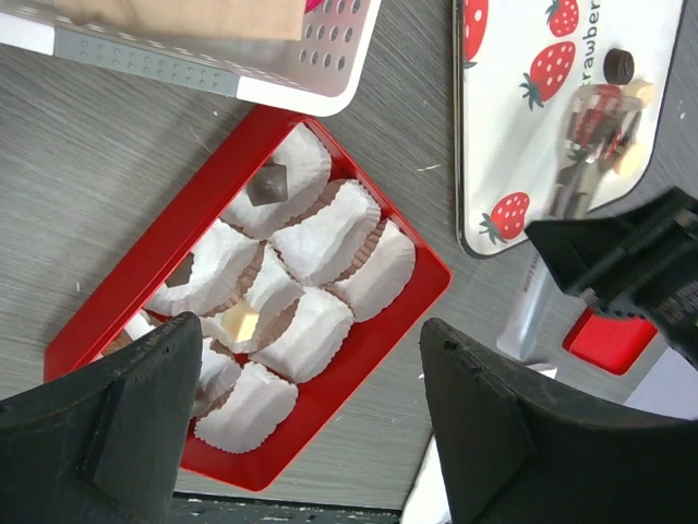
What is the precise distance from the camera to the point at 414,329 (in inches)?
19.40

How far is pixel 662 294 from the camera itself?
1.064 ft

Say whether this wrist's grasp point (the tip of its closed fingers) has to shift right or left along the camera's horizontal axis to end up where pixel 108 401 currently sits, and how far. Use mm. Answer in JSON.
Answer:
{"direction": "left", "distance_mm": 30}

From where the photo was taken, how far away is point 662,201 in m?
0.32

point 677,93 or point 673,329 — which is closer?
point 673,329

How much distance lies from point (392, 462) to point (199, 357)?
1.620ft

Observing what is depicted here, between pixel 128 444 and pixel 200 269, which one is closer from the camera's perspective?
pixel 128 444

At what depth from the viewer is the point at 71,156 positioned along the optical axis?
0.27 meters

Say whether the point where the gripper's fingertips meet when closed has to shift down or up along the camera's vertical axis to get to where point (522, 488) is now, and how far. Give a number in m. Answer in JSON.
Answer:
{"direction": "down", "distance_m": 0.018}

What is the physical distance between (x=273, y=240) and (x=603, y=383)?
0.66 metres

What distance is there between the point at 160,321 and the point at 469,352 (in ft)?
0.92

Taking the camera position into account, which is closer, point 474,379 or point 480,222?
point 474,379

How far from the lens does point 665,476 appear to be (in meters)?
0.05

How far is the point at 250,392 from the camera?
1.290ft

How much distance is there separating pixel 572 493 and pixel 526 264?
504 millimetres

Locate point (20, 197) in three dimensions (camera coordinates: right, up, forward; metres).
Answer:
(-0.197, 0.039, 0.267)

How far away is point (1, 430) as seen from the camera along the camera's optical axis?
0.173 ft

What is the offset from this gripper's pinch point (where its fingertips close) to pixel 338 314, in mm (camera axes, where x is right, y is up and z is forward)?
(3, -28, 266)

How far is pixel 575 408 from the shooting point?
7.6cm

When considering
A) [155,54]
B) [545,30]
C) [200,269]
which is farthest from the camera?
[545,30]

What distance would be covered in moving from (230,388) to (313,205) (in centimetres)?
16.4

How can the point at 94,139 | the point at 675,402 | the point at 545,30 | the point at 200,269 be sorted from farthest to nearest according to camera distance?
the point at 675,402
the point at 545,30
the point at 200,269
the point at 94,139

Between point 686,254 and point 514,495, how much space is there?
1.005ft

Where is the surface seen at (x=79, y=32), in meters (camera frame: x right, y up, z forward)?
(-0.111, 0.094, 0.185)

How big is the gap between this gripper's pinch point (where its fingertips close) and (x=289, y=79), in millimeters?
193

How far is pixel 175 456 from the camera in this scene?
0.12 m

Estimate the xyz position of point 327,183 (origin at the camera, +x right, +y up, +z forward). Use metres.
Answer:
(-0.016, 0.058, 0.355)
